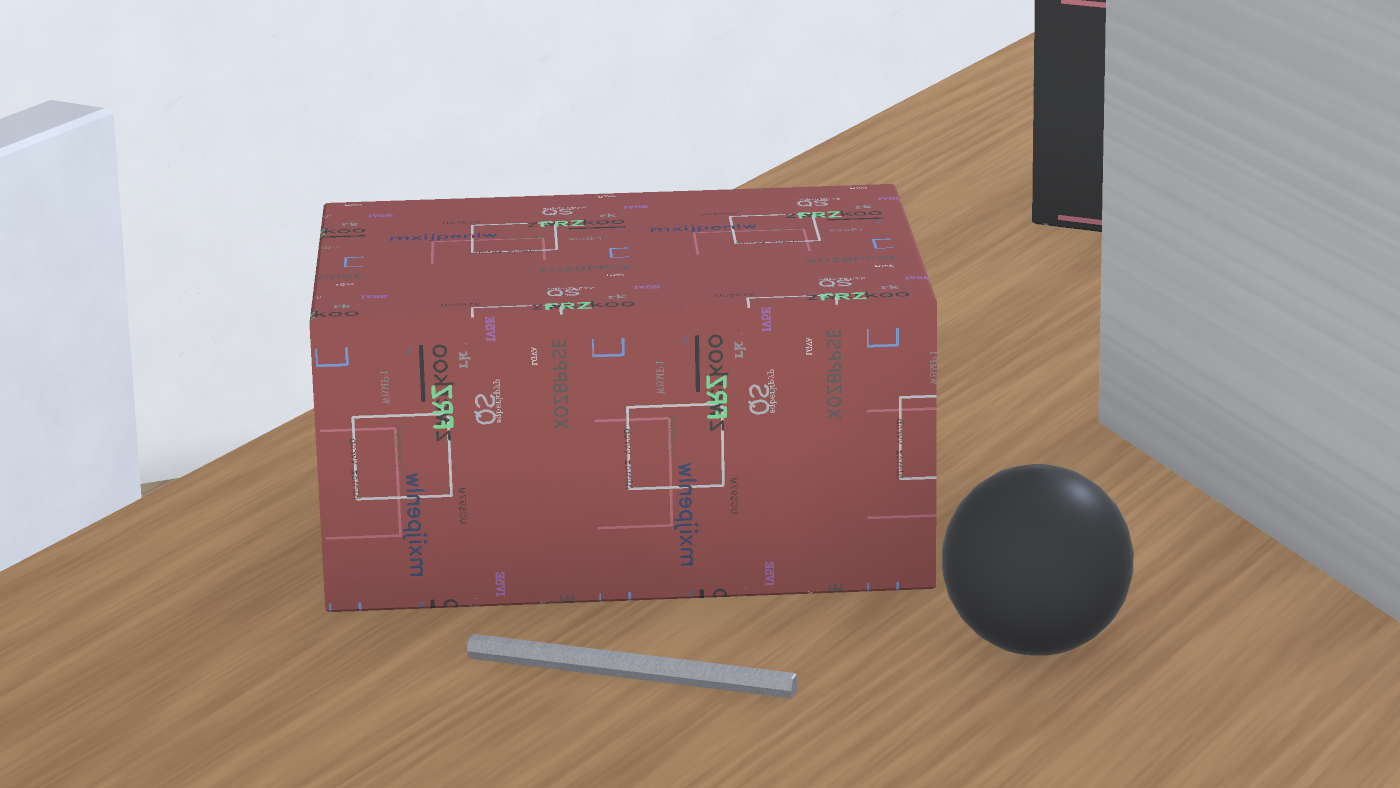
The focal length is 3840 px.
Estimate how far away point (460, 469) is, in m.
0.820
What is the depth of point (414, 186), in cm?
336.6
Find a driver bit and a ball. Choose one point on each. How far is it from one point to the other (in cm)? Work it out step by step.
Driver bit: at (632, 666), depth ≈ 79.3 cm
Ball: at (1037, 559), depth ≈ 77.9 cm
Gap across the image ≈ 8.5 cm
Depth gap = 79.3 - 77.9 = 1.4 cm
Total distance = √(gap across the image² + depth gap²) = √(8.5² + 1.4²) = 8.6 cm
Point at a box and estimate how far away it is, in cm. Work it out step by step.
Pixel: (623, 398)
Opposite edges: (314, 408), (936, 384)
Size in pixels = √((936 - 314)² + (408 - 384)²) = 622 px
Real size ≈ 13.2 cm
Distance from the camera = focal length × real size / size in pixels = 3840 × 13.2 / 622 = 81.5 cm
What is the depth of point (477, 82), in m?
3.358
